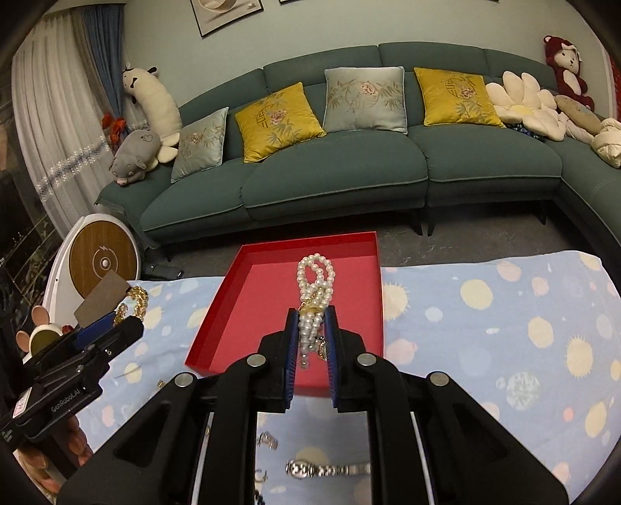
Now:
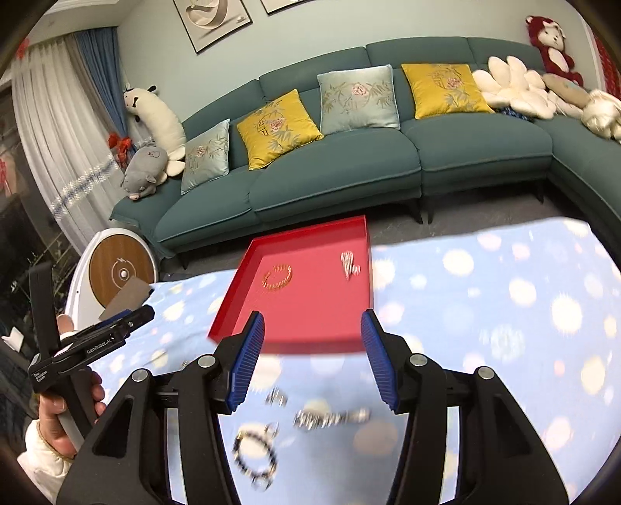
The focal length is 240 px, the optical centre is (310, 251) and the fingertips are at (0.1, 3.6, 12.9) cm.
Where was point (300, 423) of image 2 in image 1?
[294, 470]
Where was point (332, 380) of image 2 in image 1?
[330, 427]
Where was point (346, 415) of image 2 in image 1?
[346, 467]
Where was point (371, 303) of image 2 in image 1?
[382, 336]
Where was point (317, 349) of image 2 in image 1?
[314, 392]
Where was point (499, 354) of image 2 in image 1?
[514, 400]
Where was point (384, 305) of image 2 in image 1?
[395, 339]
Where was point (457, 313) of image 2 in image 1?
[475, 354]
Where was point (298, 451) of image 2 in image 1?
[292, 498]
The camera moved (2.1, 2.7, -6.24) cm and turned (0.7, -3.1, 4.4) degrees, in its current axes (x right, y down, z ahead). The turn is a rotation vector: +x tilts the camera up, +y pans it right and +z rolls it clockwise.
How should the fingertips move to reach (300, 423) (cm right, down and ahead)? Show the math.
Same point in image 1: (294, 470)
Lens distortion: too large to triangulate
Estimated depth ≈ 22.9 cm
Right of the camera ≈ -1.2 cm
Down from the camera ≈ 20.1 cm
From the fingertips = (right, down, depth) - fingertips = (-1.2, 20.1, 22.9) - (0.1, 3.6, 12.9) = (-1.3, 16.5, 10.0) cm
Between the fingers? no
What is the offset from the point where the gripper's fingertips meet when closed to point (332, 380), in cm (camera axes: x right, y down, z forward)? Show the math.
Same point in image 1: (330, 427)
Lens distortion: too large to triangulate
Estimated depth ≈ 26.1 cm
Right of the camera ≈ 2.6 cm
Down from the camera ≈ 15.7 cm
From the fingertips = (right, down, depth) - fingertips = (2.6, 15.7, 26.1) - (0.1, 3.6, 12.9) = (2.5, 12.1, 13.2) cm
Between the fingers? no
